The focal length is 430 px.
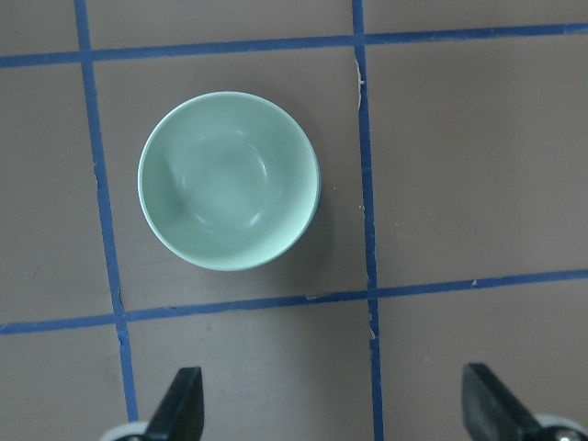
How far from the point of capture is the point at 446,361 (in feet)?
1.409

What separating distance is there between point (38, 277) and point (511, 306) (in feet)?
1.499

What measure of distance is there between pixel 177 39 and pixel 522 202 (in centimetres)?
35.7

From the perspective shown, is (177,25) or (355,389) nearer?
(177,25)

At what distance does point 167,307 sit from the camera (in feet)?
1.329

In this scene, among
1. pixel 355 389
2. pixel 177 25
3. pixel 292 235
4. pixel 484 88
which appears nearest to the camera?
pixel 292 235

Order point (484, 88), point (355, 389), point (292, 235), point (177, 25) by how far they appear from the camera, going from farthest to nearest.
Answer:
point (355, 389) > point (484, 88) > point (177, 25) > point (292, 235)

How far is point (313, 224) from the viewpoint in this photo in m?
0.405

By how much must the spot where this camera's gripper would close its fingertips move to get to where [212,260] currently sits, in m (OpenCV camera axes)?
(-0.079, -0.027, 0.180)

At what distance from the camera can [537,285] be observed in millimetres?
426

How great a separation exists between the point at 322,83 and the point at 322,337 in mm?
242

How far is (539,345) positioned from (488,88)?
26.3 centimetres

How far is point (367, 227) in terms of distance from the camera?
1.339 feet

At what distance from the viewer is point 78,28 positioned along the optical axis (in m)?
0.371

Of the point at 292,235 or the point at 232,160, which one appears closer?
the point at 292,235

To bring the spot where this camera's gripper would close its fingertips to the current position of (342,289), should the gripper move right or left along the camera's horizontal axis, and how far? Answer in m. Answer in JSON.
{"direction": "right", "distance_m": 0.032}

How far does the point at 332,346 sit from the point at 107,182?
0.864 ft

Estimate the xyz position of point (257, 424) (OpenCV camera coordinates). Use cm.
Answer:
(-3.9, 20.1, 42.5)

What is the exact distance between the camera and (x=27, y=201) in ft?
1.263

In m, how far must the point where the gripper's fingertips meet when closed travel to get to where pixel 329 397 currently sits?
0.291

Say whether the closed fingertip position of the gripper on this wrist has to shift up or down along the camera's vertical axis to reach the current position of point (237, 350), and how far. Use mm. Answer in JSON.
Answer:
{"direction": "down", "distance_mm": 67}

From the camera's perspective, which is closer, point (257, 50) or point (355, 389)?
point (257, 50)

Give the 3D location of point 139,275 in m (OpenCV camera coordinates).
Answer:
(-0.147, 0.050, 0.399)

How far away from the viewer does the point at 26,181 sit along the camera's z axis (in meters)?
0.383

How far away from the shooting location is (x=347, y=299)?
1.362 ft

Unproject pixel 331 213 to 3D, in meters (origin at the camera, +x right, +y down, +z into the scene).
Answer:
(0.033, -0.008, 0.405)

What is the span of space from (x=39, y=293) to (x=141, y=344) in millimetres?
105
